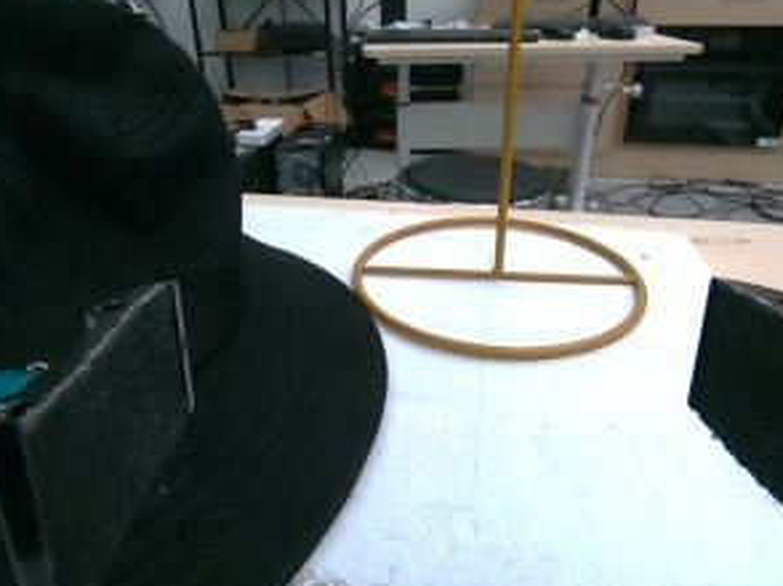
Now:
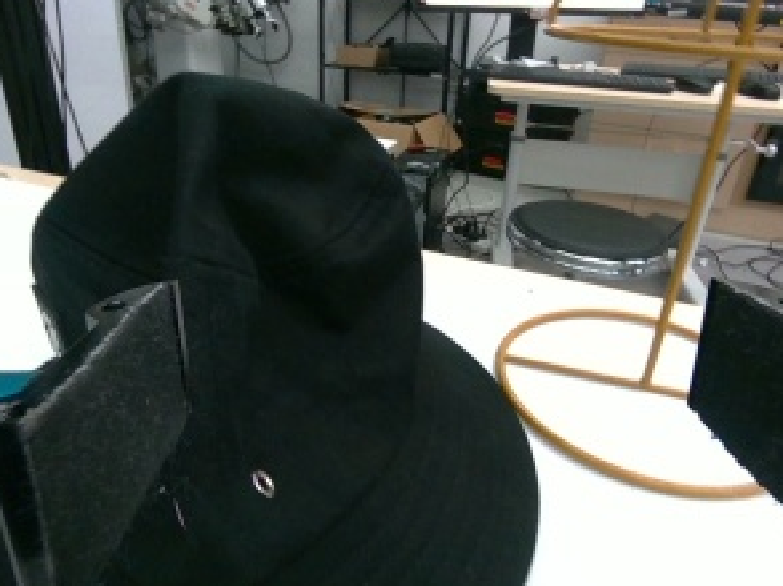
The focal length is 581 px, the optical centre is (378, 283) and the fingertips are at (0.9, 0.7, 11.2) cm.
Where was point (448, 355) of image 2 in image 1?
[288, 264]
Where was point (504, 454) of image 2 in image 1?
[353, 346]
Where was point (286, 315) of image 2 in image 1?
[77, 216]
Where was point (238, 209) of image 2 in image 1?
out of view
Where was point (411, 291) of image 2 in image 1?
[225, 186]
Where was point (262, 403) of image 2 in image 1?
[45, 299]
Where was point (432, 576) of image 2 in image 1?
[264, 456]
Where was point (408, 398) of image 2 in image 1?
[234, 295]
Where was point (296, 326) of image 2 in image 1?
[92, 228]
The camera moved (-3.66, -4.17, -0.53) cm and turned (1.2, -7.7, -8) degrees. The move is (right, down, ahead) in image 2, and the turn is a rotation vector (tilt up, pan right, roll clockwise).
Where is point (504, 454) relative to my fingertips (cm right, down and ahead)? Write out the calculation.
Same point in image 1: (353, 346)
Lens distortion: small
Without the rotation = (353, 346) rotated by (-1.2, 7.7, 8) degrees = (422, 360)
Parallax in y = 360 - 454 = -94 px
Pixels from centre = 360 - 283 = 77 px
Depth = (focal length * move down - pixels from centre * move ahead) / parallax = (581 * (-4.17) - 77 * (-0.53)) / (-94) = (-2422.77 - (-40.81)) / (-94) = -2381.96 / (-94) = 25.3 cm
Right of the camera = (x - centre x) * depth / focal length = (504 - 378) * 25.3 / 581 = 5.5 cm
Down from the camera = (y - centre y) * depth / focal length = (454 - 283) * 25.3 / 581 = 7.4 cm
From the fingertips = (right, down, depth) - fingertips = (5.5, 7.4, 25.3) - (0.9, 0.7, 11.2) = (4.6, 6.7, 14.1) cm
Would closing now pinch that exact spot? no
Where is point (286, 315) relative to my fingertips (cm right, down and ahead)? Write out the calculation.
Same point in image 1: (77, 216)
Lens distortion: small
Without the rotation = (77, 216) rotated by (-1.2, 7.7, 8) degrees = (181, 198)
Parallax in y = 198 - 315 = -117 px
Pixels from centre = 198 - 283 = -85 px
Depth = (focal length * move down - pixels from centre * move ahead) / parallax = (581 * (-4.17) - (-85) * (-0.53)) / (-117) = (-2422.77 - 45.05) / (-117) = -2467.82 / (-117) = 21.1 cm
Right of the camera = (x - centre x) * depth / focal length = (286 - 378) * 21.1 / 581 = -3.3 cm
Down from the camera = (y - centre y) * depth / focal length = (315 - 283) * 21.1 / 581 = 1.2 cm
From the fingertips = (right, down, depth) - fingertips = (-3.3, 1.2, 21.1) - (0.9, 0.7, 11.2) = (-4.2, 0.5, 9.9) cm
Would closing now pinch that exact spot? no
